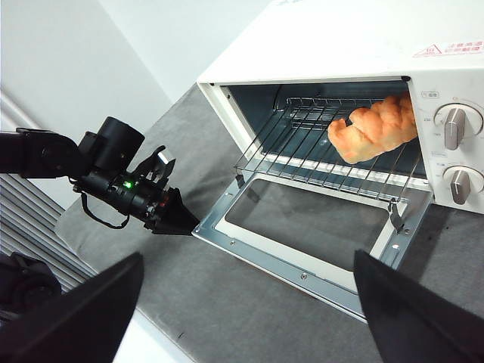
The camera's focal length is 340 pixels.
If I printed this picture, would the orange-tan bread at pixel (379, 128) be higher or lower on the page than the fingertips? The orange-tan bread at pixel (379, 128) is higher in the picture.
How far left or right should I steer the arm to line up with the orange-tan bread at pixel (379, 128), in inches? 5.4 inches to the right, approximately.
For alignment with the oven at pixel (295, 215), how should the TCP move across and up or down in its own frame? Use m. Move the gripper 0.070 meters to the right and 0.161 meters down.
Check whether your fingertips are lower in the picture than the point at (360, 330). No.
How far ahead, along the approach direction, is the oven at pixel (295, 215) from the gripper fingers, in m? That'd be 0.351 meters.
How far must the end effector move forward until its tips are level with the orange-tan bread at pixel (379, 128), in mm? 252 millimeters.
